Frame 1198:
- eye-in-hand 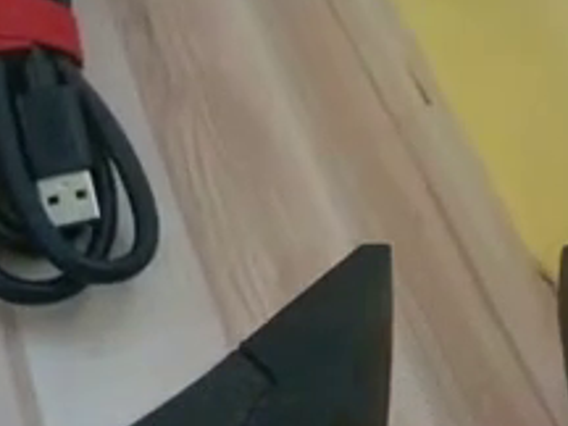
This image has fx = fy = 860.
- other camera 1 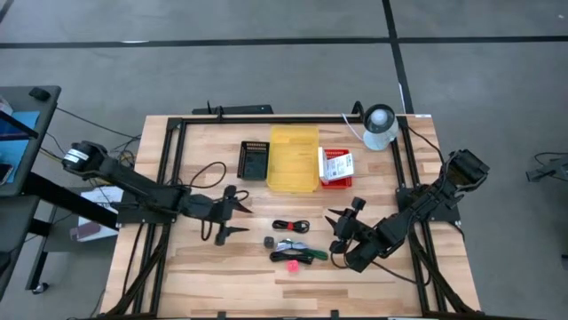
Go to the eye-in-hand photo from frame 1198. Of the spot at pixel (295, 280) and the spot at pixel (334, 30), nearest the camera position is the spot at pixel (295, 280).
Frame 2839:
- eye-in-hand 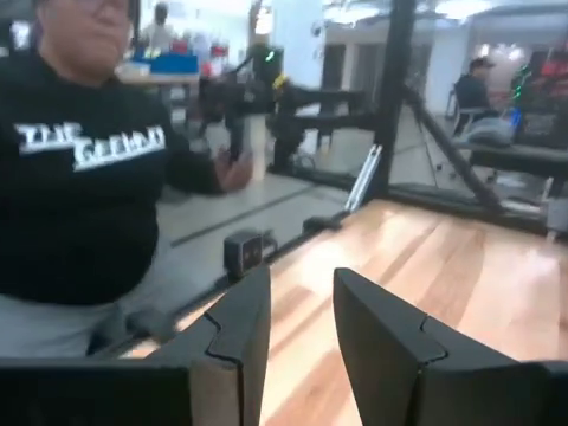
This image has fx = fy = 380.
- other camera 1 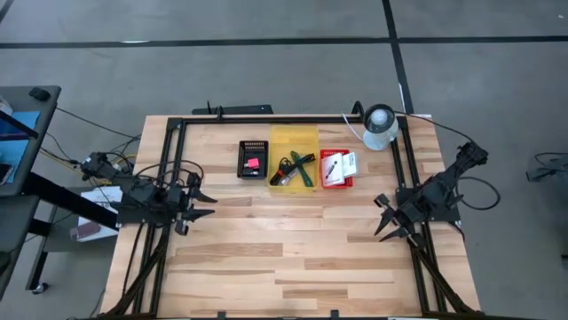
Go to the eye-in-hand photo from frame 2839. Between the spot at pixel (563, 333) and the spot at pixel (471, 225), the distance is 29.5 centimetres.
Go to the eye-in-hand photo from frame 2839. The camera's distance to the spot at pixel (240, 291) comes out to 8.7 centimetres.
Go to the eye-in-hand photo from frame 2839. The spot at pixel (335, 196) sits 79.8 centimetres from the camera.
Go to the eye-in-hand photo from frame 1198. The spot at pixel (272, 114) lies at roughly 25.5 centimetres from the camera.
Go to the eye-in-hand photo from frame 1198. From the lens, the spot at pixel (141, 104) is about 24.2 centimetres away.
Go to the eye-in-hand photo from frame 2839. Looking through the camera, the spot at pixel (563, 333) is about 41.1 centimetres away.
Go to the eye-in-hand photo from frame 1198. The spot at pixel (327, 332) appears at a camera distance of 8.0 centimetres.
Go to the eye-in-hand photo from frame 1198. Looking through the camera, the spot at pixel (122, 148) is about 21.1 centimetres away.
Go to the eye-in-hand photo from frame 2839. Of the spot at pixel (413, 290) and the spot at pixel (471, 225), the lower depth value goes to the spot at pixel (413, 290).
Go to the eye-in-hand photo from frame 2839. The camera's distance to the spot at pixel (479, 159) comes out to 113.0 centimetres.
